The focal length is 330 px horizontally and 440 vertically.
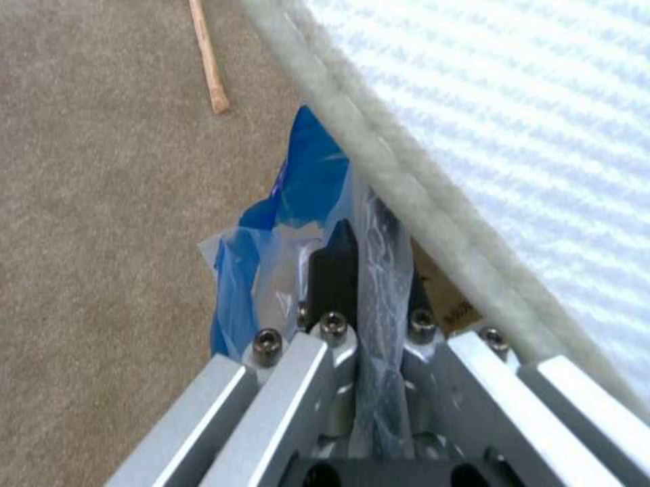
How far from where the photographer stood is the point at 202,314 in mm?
385

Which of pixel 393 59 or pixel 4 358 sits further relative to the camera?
pixel 4 358

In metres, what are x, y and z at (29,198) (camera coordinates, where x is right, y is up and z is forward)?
(-0.348, 0.041, 0.383)

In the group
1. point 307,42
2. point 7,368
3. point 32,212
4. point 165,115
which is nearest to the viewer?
point 307,42

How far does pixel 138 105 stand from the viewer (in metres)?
0.46

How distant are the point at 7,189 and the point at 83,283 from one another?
0.428ft

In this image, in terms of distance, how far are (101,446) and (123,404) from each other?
0.03m

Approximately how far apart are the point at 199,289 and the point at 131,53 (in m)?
0.30

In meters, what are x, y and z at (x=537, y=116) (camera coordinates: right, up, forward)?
(0.063, 0.029, 0.097)

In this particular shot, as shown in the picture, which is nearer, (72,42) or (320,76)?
(320,76)

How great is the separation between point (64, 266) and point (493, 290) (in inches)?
17.21

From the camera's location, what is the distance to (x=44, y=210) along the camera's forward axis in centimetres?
38.3

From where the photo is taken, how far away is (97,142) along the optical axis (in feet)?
1.40

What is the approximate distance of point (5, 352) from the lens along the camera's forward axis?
0.33 metres

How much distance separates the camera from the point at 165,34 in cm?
51.5

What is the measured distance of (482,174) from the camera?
94 mm

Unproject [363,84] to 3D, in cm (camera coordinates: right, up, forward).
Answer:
(1.1, 3.3, 9.1)

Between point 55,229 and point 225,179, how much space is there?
0.20 metres

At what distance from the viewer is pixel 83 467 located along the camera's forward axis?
12.25 inches

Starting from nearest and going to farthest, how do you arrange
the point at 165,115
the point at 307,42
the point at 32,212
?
the point at 307,42
the point at 32,212
the point at 165,115

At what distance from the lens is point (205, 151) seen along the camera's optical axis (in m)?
0.46

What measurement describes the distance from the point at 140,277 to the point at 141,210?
6.8 cm

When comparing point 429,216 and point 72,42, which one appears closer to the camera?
point 429,216
